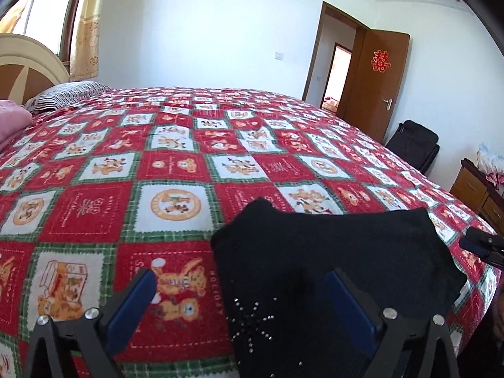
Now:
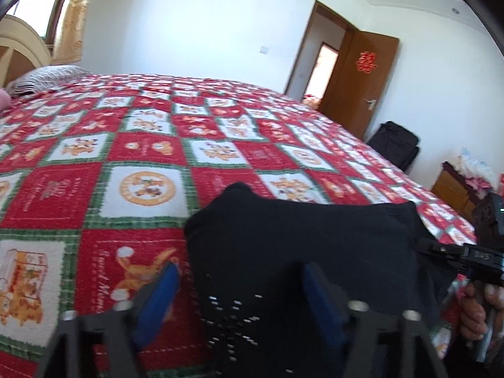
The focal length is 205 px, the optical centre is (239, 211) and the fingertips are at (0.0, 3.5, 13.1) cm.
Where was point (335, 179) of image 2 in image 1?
[351, 187]
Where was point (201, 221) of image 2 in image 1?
[224, 235]
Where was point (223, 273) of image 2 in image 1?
[243, 279]
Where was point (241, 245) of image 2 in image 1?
[259, 255]
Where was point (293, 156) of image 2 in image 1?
[311, 167]
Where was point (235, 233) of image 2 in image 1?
[254, 245]
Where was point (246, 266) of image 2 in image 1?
[264, 274]
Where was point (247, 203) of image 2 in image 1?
[265, 218]
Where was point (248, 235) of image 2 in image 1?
[265, 246]
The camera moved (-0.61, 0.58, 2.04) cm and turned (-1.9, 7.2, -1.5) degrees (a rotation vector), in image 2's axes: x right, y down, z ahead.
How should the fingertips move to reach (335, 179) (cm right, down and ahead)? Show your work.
Match in image 1: (351, 187)
Lens distortion: too large to triangulate
Estimated depth ~ 30.2 cm
Right of the camera ~ 15.4 cm
Down from the camera ~ -5.0 cm
Offset = (right, down, depth) - fingertips = (15.4, -5.0, 30.2) - (0.0, 3.5, 13.1) = (15.4, -8.5, 17.1) cm
Between the fingers? no
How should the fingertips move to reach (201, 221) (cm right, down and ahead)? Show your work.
Match in image 1: (224, 235)
Lens distortion: small
Corrected for the turn = (224, 235) rotated by (1.9, -7.2, 1.5) degrees = (197, 228)
Disparity in y = 228 - 221 = 7 px, too small to triangulate
Estimated depth ~ 13.7 cm
Right of the camera = (x - centre x) * depth / focal length = (201 - 239) * 13.7 / 205 = -2.5 cm
Down from the camera = (y - centre y) * depth / focal length = (221 - 211) * 13.7 / 205 = 0.7 cm
Offset = (right, down, depth) - fingertips = (-2.5, 0.7, 13.7) - (0.0, 3.5, 13.1) = (-2.5, -2.8, 0.6) cm
Between the fingers? no
